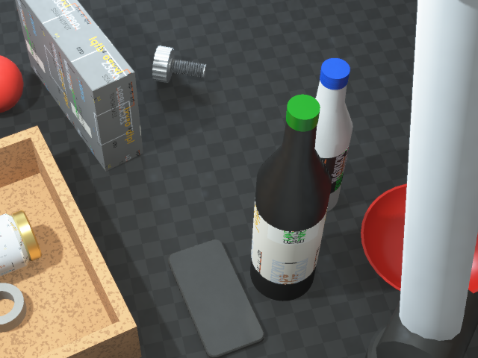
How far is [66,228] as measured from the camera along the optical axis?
3.478 feet

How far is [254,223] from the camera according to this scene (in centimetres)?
94.0

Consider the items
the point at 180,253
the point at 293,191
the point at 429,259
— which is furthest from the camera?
the point at 180,253

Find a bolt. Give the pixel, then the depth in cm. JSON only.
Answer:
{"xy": [172, 66], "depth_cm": 118.9}

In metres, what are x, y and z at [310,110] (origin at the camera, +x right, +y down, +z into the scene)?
(0.064, -0.062, 0.792)

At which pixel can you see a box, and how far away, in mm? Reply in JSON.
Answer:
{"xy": [84, 77], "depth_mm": 1004}

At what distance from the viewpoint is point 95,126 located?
3.468 feet

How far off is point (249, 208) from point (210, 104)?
0.578 ft

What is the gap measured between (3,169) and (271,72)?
39.1 centimetres

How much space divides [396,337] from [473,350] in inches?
7.19

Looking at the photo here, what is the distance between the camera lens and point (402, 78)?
48.22 inches

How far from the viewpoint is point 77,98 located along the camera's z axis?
107.2cm

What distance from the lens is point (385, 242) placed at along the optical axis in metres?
1.06

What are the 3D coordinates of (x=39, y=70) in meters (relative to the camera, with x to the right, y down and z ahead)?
(-0.268, -0.146, 1.183)

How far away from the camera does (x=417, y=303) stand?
0.80m

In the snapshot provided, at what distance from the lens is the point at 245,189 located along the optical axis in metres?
1.11

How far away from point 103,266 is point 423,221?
388 millimetres

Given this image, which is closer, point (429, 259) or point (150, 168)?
point (429, 259)

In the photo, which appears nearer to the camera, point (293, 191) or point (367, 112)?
point (293, 191)
